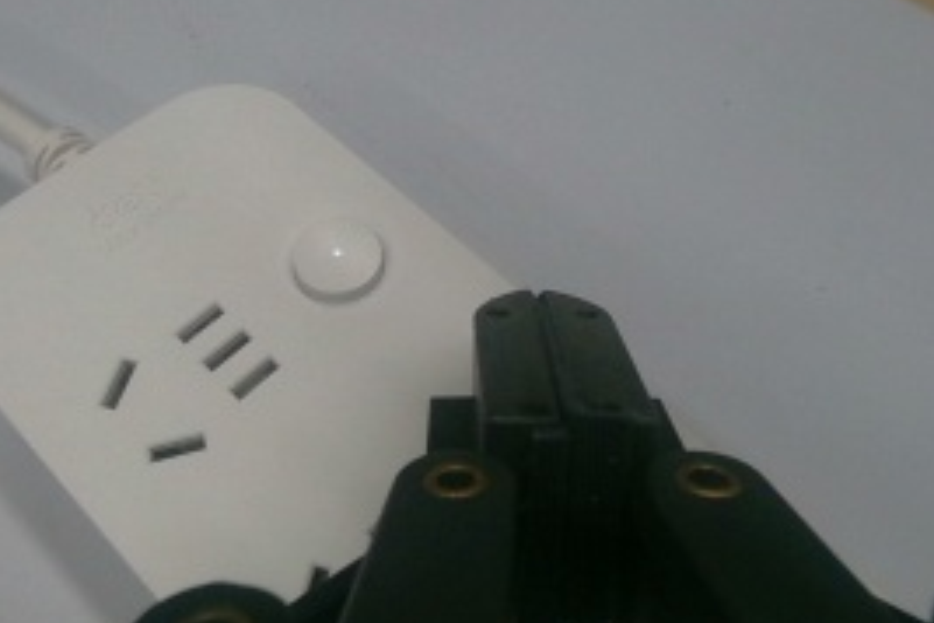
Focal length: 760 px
Pick the item nearer the photo's left edge: the strip or the round button located at column 341, row 257?
Answer:
The strip
If the round button located at column 341, row 257 is tapped gently on its left side as the camera sees it, so it shifts a bit, are the strip and the round button located at column 341, row 257 closer together or further apart afterwards?
Answer:
Further apart
If you slide a card upward over the picture from the bottom, which of the round button located at column 341, row 257 or the strip disappears sooner?
Answer:
The strip
